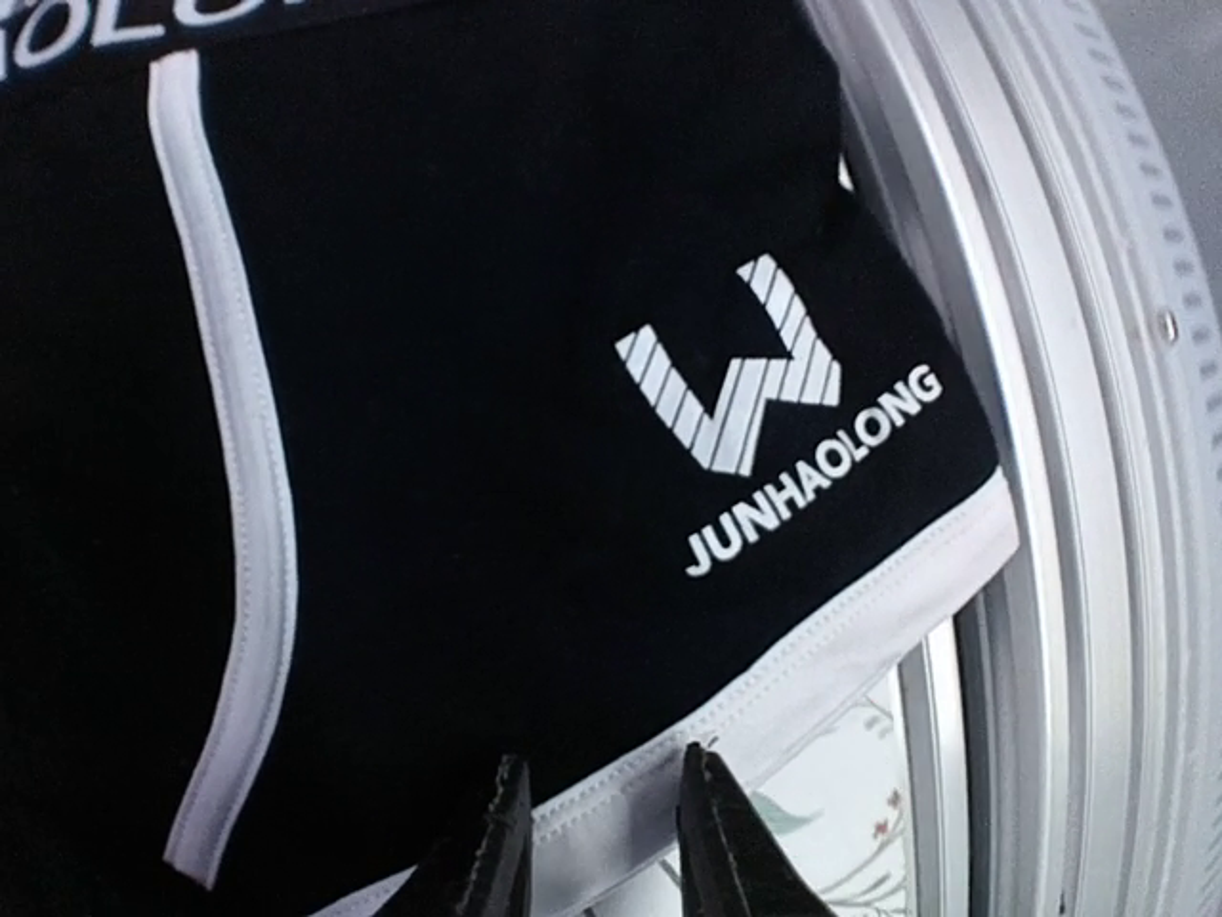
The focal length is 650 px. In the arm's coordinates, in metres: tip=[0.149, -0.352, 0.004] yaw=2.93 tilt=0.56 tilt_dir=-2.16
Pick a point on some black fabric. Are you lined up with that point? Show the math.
Black fabric: at (478, 190)
Spot straight below the gripper: (607, 778)
Gap right in the picture ~ -0.021 m
Gap up in the picture ~ 0.094 m
Picture right, in the arm's axes = (cos(yaw), sin(yaw)) = (cos(2.93), sin(2.93)) = (-0.978, 0.210)
Picture up, in the arm's axes = (-sin(yaw), cos(yaw)) = (-0.210, -0.978)
Move = gap right * picture right + gap up * picture up = -0.021 * (-0.978, 0.210) + 0.094 * (-0.210, -0.978) = (0.001, -0.096) m
Goal = tip + move = (0.149, -0.352) + (0.001, -0.096) = (0.150, -0.448) m
Distance to move = sqrt(0.001**2 + (-0.096)**2) = 0.096 m
Lined up (within 0.02 m)? 0.096 >= 0.02, so no
